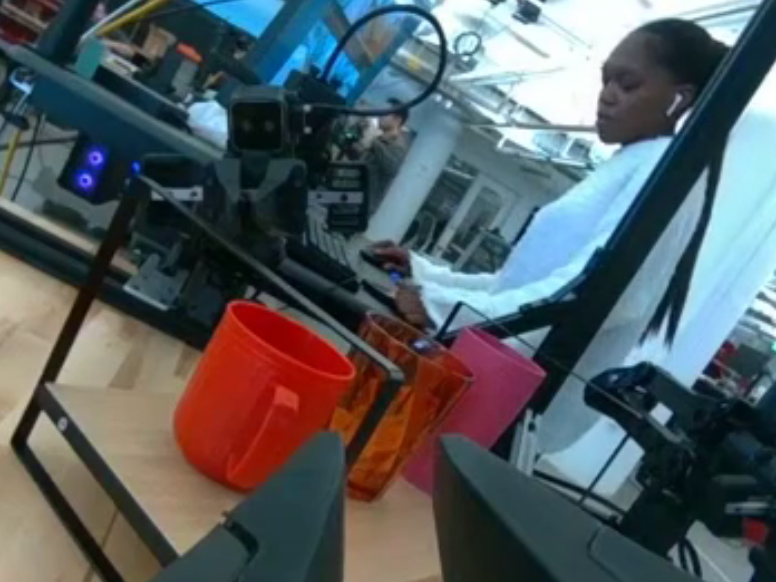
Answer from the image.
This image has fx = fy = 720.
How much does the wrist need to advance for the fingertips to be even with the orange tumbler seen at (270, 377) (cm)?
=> ~25.0 centimeters
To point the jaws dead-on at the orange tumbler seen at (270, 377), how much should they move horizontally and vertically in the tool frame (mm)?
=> 39 millimeters left / 93 millimeters down
